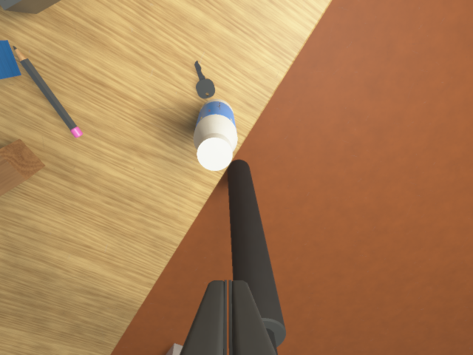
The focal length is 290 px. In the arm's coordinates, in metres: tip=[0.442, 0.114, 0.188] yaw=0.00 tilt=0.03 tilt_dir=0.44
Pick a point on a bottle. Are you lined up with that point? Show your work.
Bottle: at (215, 134)
Spot straight below the gripper: (223, 154)
Error right in the image ≈ -0.007 m
Error up in the image ≈ 0.015 m
Image right, in the arm's axes = (cos(yaw), sin(yaw)) = (cos(0.00), sin(0.00)) = (1.000, 0.000)
Image up, in the arm's axes = (-sin(yaw), cos(yaw)) = (0.000, 1.000)
Move = error right × image right + error up × image up = -0.007 × (1.000, 0.000) + 0.015 × (0.000, 1.000) = (-0.007, 0.015) m
New position = tip + move = (0.442, 0.114) + (-0.007, 0.015) = (0.435, 0.129) m
Distance to move = √((-0.007)² + 0.015²) = 0.017 m
Lined up (within 0.02 m)? 0.017 < 0.02, so yes
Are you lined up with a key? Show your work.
Key: at (204, 83)
Spot straight below the gripper: (223, 154)
Error right in the image ≈ -0.021 m
Error up in the image ≈ 0.039 m
Image right, in the arm's axes = (cos(yaw), sin(yaw)) = (cos(0.00), sin(0.00)) = (1.000, 0.000)
Image up, in the arm's axes = (-sin(yaw), cos(yaw)) = (0.000, 1.000)
Move = error right × image right + error up × image up = -0.021 × (1.000, 0.000) + 0.039 × (0.000, 1.000) = (-0.021, 0.039) m
New position = tip + move = (0.442, 0.114) + (-0.021, 0.039) = (0.421, 0.153) m
Distance to move = √((-0.021)² + 0.039²) = 0.044 m
Lined up (within 0.02 m)? 0.044 ≥ 0.02, so no
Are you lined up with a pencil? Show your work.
Pencil: at (48, 93)
Spot straight below the gripper: (223, 154)
Error right in the image ≈ -0.199 m
Error up in the image ≈ 0.027 m
Image right, in the arm's axes = (cos(yaw), sin(yaw)) = (cos(0.00), sin(0.00)) = (1.000, 0.000)
Image up, in the arm's axes = (-sin(yaw), cos(yaw)) = (0.000, 1.000)
Move = error right × image right + error up × image up = -0.199 × (1.000, 0.000) + 0.027 × (0.000, 1.000) = (-0.199, 0.027) m
New position = tip + move = (0.442, 0.114) + (-0.199, 0.027) = (0.243, 0.141) m
Distance to move = √((-0.199)² + 0.027²) = 0.201 m
Lined up (within 0.02 m)? 0.201 ≥ 0.02, so no
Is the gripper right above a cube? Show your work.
Cube: at (17, 165)
Spot straight below the gripper: (223, 154)
Error right in the image ≈ -0.240 m
Error up in the image ≈ -0.050 m
Image right, in the arm's axes = (cos(yaw), sin(yaw)) = (cos(0.00), sin(0.00)) = (1.000, 0.000)
Image up, in the arm's axes = (-sin(yaw), cos(yaw)) = (0.000, 1.000)
Move = error right × image right + error up × image up = -0.240 × (1.000, 0.000) + (-0.050) × (0.000, 1.000) = (-0.240, -0.050) m
New position = tip + move = (0.442, 0.114) + (-0.240, -0.050) = (0.202, 0.064) m
Distance to move = √((-0.240)² + (-0.050)²) = 0.245 m
Lined up (within 0.02 m)? 0.245 ≥ 0.02, so no
